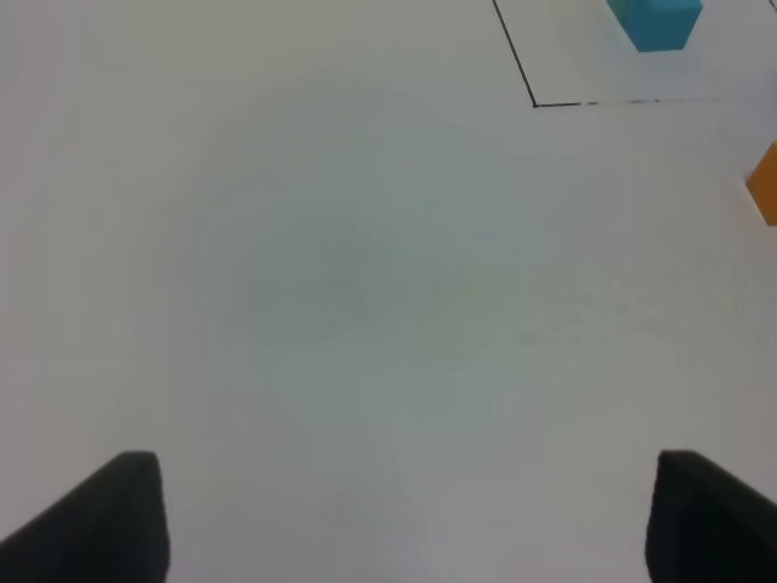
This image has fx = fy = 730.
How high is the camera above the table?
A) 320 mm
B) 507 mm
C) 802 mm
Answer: A) 320 mm
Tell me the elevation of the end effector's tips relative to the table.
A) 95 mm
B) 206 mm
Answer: B) 206 mm
